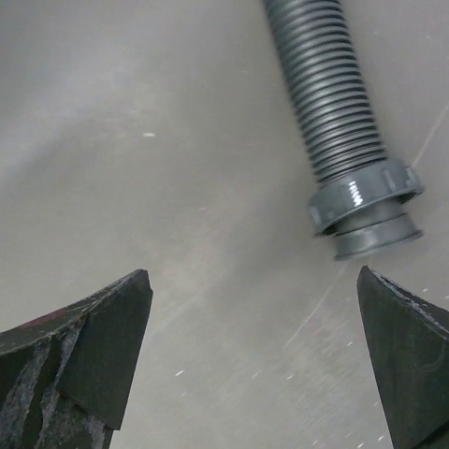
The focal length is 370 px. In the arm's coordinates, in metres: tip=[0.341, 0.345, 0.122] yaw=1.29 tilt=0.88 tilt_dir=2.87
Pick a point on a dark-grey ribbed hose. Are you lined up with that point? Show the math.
Dark-grey ribbed hose: at (365, 186)
Where the gripper would land if it went straight down: (259, 257)
Error right in the image ≈ 0.056 m
Error up in the image ≈ 0.042 m
Image right, in the arm's axes = (cos(yaw), sin(yaw)) = (cos(1.29), sin(1.29)) = (0.277, 0.961)
Image up, in the arm's axes = (-sin(yaw), cos(yaw)) = (-0.961, 0.277)
Move = error right · image right + error up · image up = 0.056 · (0.277, 0.961) + 0.042 · (-0.961, 0.277) = (-0.025, 0.065) m
Target = tip + move = (0.341, 0.345) + (-0.025, 0.065) = (0.316, 0.410) m
Distance to move = √((-0.025)² + 0.065²) = 0.070 m
Lined up (within 0.02 m)? 0.070 ≥ 0.02, so no
